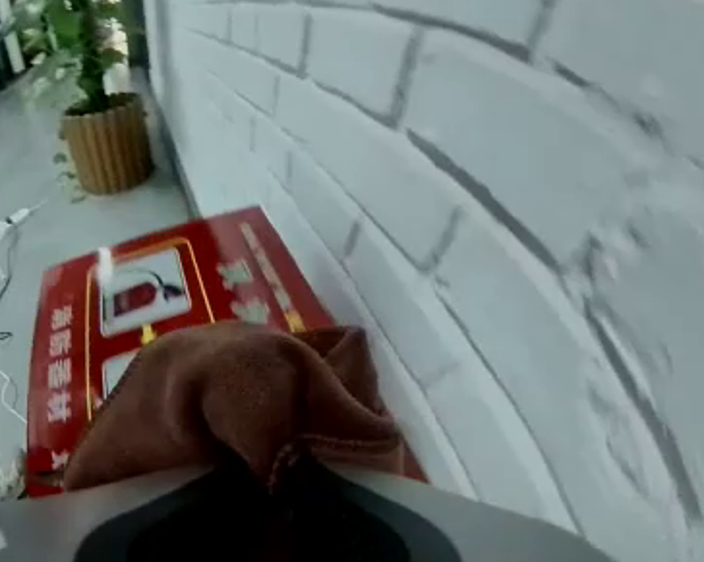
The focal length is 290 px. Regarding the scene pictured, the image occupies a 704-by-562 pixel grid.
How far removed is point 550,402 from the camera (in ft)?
0.41

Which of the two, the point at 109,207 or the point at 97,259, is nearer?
the point at 97,259

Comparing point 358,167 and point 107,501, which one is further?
point 358,167

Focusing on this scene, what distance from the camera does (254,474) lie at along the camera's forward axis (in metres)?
0.08

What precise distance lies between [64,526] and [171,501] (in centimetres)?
2.8

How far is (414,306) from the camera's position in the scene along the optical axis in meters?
0.19

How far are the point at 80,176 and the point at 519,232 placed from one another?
5.142ft

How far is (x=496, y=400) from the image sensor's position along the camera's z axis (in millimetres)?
150

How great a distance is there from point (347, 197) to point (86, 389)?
0.714ft

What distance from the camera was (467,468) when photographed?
17.0cm

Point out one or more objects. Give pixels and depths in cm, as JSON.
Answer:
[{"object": "cloth", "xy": [244, 389], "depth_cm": 8.3}]

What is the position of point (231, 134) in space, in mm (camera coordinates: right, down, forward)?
(-186, -248, 437)

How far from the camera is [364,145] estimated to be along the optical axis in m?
0.20

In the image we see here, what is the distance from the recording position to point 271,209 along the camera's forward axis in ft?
1.20

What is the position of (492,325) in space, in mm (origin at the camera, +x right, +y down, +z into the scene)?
(72, 21, 148)

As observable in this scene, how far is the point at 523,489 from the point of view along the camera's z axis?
0.14 m

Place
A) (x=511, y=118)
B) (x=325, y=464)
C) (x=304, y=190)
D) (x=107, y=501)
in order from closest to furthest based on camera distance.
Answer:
(x=107, y=501)
(x=325, y=464)
(x=511, y=118)
(x=304, y=190)

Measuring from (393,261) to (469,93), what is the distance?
10.8cm
